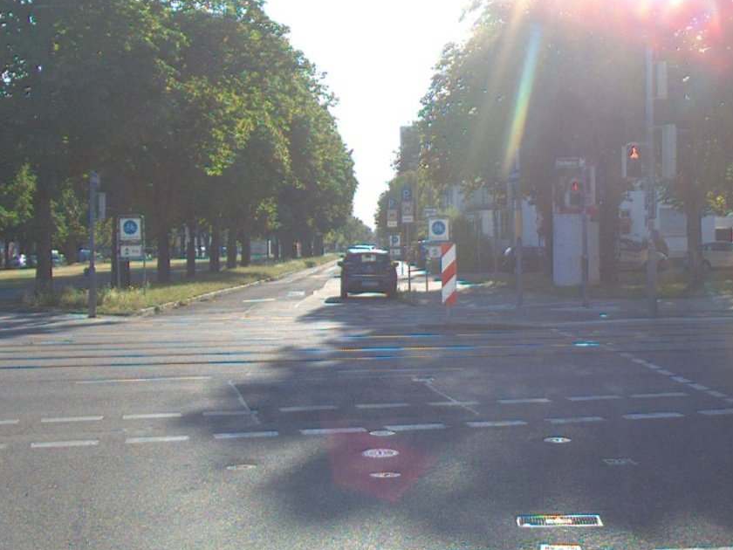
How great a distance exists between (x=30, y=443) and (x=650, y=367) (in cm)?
766

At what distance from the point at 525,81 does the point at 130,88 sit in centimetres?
1248

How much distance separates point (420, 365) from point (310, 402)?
11.1 feet

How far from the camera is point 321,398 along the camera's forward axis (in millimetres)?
13745

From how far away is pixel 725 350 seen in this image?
17663mm

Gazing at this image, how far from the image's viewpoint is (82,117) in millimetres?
38989

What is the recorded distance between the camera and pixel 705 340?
19251mm

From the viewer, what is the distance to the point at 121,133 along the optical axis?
135ft

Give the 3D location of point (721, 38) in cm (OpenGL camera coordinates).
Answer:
(815, 517, -3196)

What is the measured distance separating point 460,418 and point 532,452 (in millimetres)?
1993

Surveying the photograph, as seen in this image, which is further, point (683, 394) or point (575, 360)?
point (575, 360)

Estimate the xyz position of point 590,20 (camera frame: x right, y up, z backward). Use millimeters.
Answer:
(5901, 6404, -36880)

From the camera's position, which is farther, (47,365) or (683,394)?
(47,365)

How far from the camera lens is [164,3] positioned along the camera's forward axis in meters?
47.5

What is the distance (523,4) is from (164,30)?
11540 millimetres

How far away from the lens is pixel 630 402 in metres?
13.0

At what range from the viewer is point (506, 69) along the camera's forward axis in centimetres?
4317

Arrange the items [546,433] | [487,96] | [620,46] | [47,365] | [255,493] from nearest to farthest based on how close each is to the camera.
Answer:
[255,493]
[546,433]
[47,365]
[620,46]
[487,96]

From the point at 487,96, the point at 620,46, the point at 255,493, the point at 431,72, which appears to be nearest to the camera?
the point at 255,493

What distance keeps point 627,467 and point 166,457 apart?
3.42 m

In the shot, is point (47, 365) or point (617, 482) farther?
point (47, 365)

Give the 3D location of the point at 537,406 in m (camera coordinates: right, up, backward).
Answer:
(1.57, -1.15, -12.87)

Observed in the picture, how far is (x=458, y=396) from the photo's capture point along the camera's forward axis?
1370 cm
